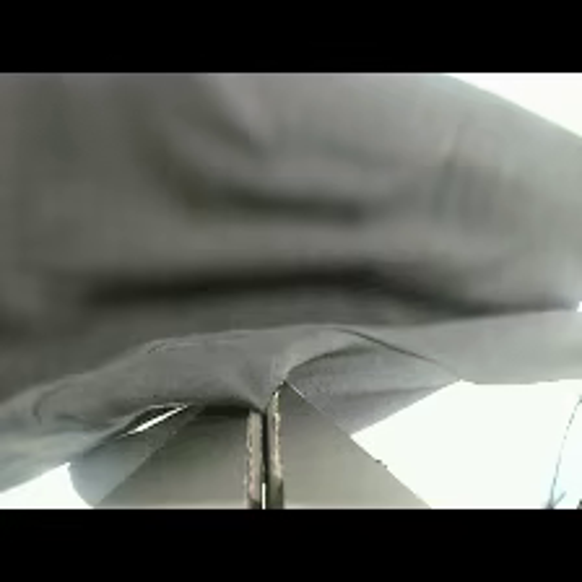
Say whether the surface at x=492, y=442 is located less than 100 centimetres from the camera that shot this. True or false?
True.
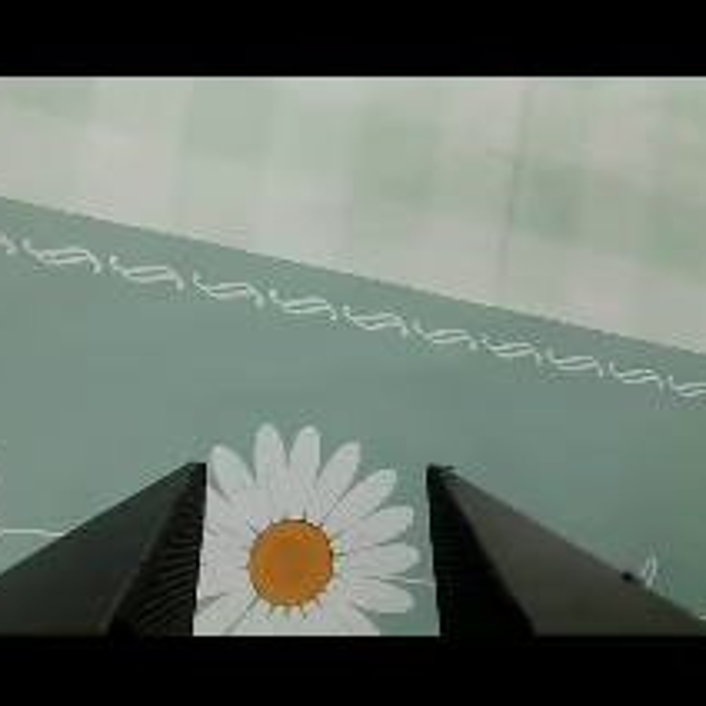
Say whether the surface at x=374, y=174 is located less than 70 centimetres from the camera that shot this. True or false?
True.
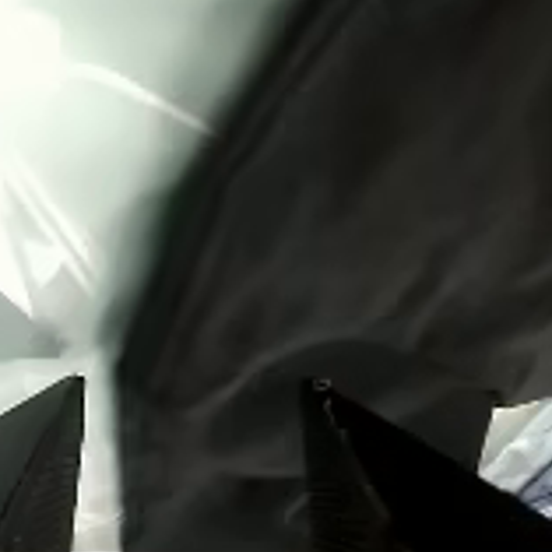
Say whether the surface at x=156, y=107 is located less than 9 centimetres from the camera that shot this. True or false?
False.
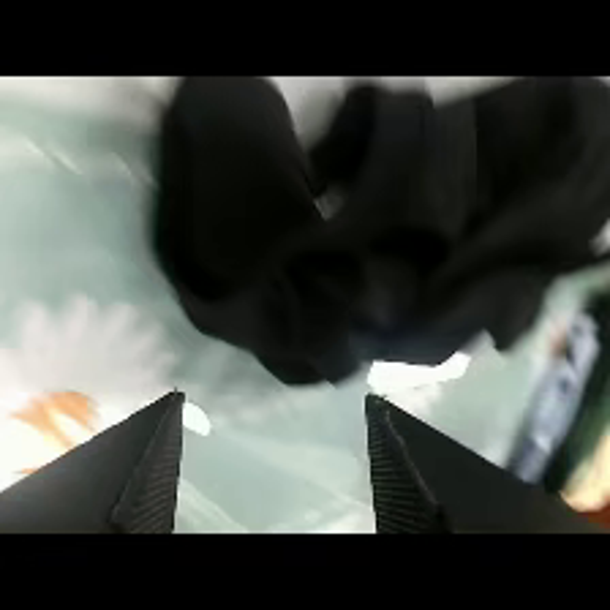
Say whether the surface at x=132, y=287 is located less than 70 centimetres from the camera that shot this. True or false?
True.
